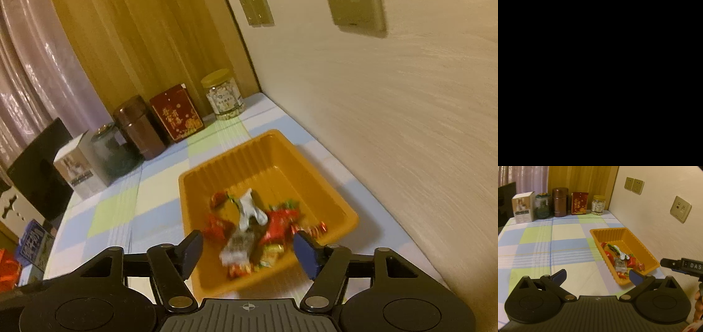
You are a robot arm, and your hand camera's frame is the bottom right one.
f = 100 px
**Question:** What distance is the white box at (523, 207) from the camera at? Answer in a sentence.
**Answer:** The depth of the white box at (523, 207) is 16.1in.

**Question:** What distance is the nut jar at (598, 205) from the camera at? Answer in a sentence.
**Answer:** The depth of the nut jar at (598, 205) is 25.0in.

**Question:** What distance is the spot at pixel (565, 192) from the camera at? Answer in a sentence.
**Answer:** The depth of the spot at pixel (565, 192) is 20.0in.

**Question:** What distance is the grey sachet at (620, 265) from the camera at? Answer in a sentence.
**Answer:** The depth of the grey sachet at (620, 265) is 13.1in.

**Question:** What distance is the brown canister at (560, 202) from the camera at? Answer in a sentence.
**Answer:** The depth of the brown canister at (560, 202) is 20.9in.

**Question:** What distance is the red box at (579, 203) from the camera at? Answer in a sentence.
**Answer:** The depth of the red box at (579, 203) is 23.2in.

